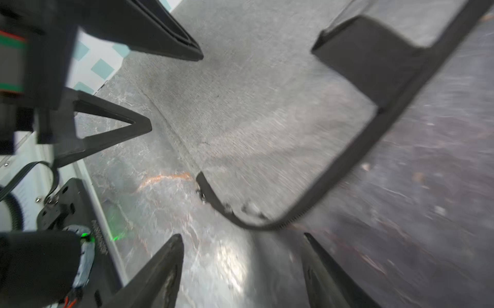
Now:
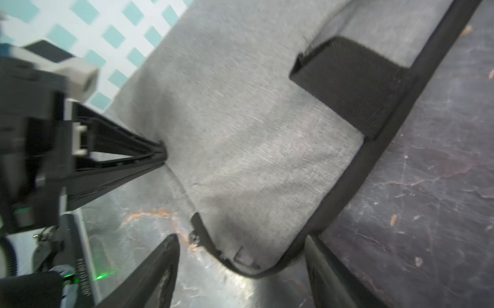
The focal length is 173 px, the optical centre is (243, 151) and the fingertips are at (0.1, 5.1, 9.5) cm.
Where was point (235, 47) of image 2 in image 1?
[258, 24]
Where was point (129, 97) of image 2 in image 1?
[138, 58]
